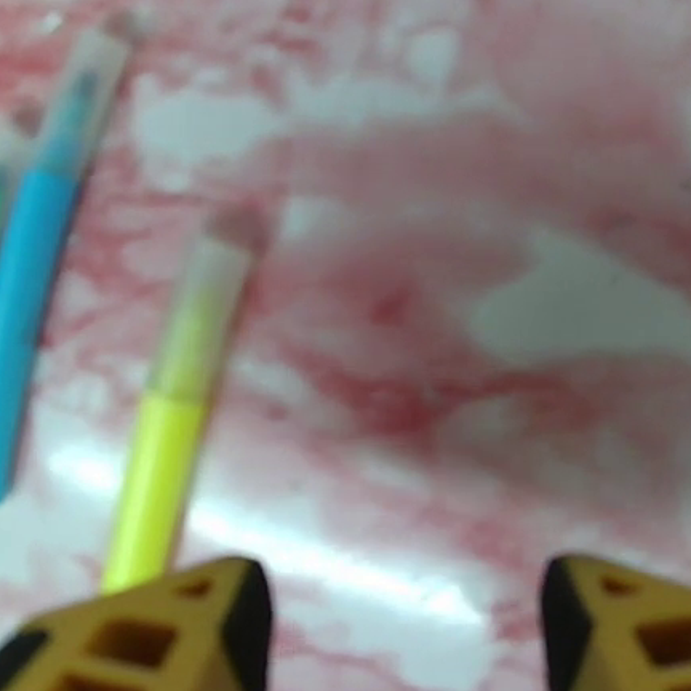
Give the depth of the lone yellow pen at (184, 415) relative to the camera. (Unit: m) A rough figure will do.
0.14 metres
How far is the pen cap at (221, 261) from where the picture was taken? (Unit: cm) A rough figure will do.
15 centimetres
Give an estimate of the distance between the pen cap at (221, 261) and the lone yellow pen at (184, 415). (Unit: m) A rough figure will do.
0.04 metres
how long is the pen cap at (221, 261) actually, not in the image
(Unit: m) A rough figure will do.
0.04 metres
